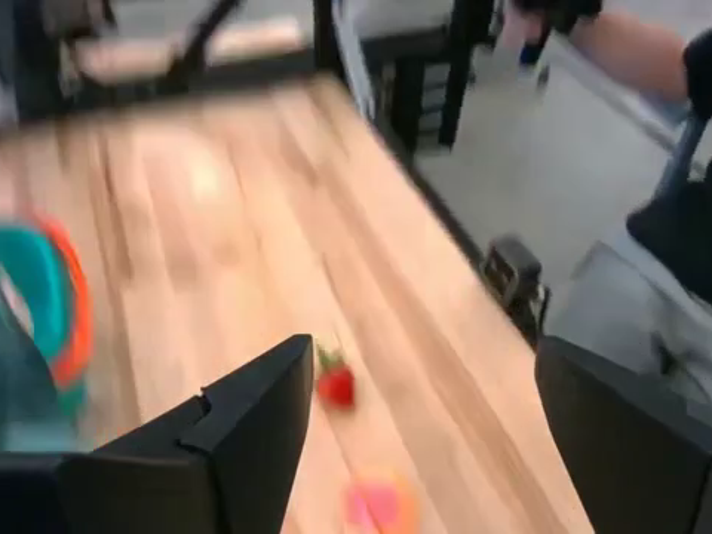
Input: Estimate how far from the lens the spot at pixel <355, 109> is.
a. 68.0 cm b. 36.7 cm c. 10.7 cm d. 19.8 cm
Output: a
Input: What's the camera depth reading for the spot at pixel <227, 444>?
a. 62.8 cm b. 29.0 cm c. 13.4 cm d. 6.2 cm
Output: d
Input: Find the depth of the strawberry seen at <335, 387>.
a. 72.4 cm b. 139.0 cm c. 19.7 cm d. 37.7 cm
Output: d
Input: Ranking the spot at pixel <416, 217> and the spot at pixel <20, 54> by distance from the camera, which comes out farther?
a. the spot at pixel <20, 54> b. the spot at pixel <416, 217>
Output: b
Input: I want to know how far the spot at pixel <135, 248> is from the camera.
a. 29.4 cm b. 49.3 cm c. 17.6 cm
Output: b
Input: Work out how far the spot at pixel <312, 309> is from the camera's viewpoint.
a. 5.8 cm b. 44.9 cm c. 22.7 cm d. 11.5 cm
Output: b
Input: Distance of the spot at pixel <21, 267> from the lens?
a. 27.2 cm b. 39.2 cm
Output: b
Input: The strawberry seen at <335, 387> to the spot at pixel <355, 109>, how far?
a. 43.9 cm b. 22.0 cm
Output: a
